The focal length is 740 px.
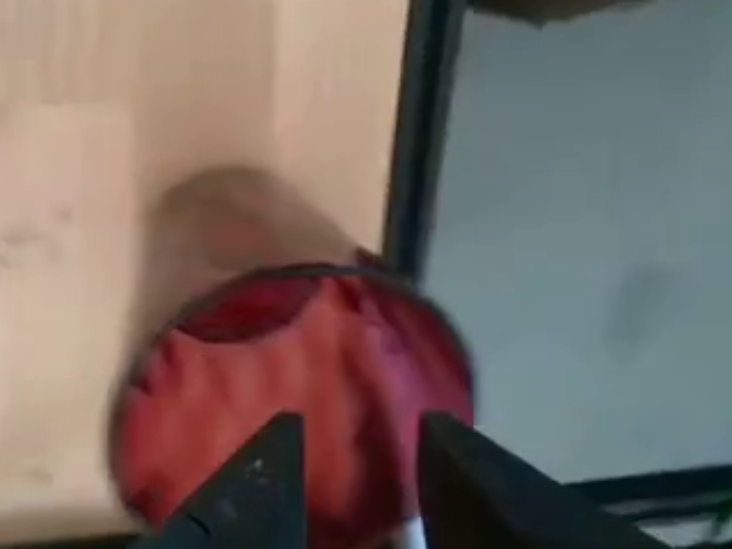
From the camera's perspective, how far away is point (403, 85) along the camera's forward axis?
273 millimetres

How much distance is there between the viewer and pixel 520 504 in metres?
0.073

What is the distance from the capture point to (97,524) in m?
0.307

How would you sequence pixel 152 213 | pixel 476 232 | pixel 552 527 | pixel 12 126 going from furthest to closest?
1. pixel 476 232
2. pixel 152 213
3. pixel 12 126
4. pixel 552 527

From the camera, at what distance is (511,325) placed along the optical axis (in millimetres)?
1240

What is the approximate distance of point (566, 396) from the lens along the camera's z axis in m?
1.344

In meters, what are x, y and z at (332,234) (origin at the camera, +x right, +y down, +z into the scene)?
(-0.013, -0.015, 0.289)

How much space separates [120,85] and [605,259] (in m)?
1.101

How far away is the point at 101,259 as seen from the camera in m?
0.261

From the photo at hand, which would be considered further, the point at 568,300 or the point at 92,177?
the point at 568,300

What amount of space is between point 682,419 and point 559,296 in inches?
16.97

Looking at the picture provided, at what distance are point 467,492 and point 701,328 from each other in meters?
1.411

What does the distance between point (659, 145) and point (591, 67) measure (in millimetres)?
183

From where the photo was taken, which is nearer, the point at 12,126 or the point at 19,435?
the point at 12,126

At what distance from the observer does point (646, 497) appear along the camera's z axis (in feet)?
1.294

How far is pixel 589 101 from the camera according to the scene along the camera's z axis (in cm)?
110.9

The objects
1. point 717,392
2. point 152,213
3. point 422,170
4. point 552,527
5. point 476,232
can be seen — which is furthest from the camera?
point 717,392

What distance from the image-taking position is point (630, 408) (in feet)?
4.601

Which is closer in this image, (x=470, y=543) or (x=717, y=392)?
(x=470, y=543)

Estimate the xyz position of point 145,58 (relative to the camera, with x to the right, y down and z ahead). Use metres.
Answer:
(-0.072, -0.071, 0.240)

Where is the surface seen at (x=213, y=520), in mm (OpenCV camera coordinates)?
(-14, 23, 67)

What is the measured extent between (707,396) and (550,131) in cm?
67.2

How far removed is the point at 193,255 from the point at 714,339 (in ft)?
4.322
